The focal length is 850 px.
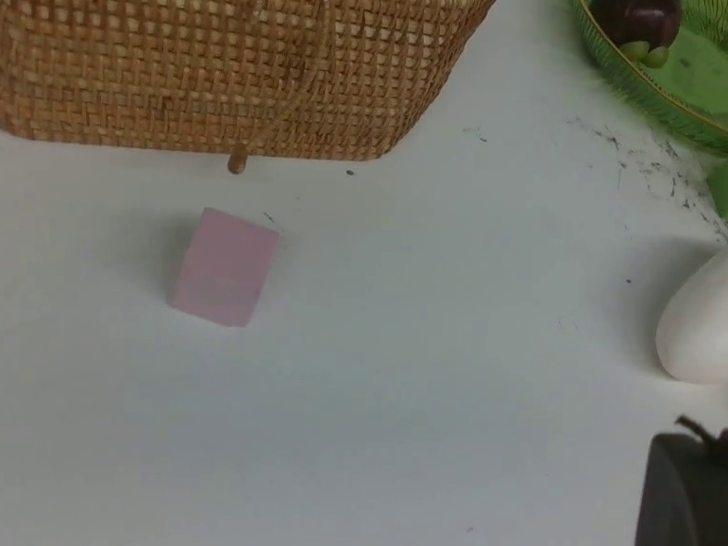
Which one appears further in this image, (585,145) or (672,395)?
(585,145)

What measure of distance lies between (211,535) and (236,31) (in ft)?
0.689

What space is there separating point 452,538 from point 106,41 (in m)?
0.256

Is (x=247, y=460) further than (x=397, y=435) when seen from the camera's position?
No

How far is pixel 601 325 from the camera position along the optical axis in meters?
0.467

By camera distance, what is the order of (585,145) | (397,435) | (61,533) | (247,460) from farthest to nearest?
(585,145)
(397,435)
(247,460)
(61,533)

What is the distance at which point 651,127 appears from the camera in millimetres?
590

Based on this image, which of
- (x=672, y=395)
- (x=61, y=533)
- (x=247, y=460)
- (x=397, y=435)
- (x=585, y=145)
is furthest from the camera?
(x=585, y=145)

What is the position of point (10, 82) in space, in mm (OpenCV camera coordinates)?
(-152, -82, 371)

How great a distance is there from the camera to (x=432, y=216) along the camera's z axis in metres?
0.467

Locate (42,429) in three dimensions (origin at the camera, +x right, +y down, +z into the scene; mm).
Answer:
(-123, 60, 328)

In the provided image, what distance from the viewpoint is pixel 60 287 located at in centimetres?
36.5

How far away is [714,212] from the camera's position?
1.843 feet

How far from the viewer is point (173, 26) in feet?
1.188

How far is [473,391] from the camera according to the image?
1.348 feet

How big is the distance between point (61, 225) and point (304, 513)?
166 millimetres

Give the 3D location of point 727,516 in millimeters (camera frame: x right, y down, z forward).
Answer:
(39, 26, 90)

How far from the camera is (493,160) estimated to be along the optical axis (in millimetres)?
513

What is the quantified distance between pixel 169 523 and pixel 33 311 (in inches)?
4.14

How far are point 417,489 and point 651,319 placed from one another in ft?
0.633

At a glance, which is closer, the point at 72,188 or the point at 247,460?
the point at 247,460

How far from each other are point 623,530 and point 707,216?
24.6 centimetres

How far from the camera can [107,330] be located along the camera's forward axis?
1.185ft
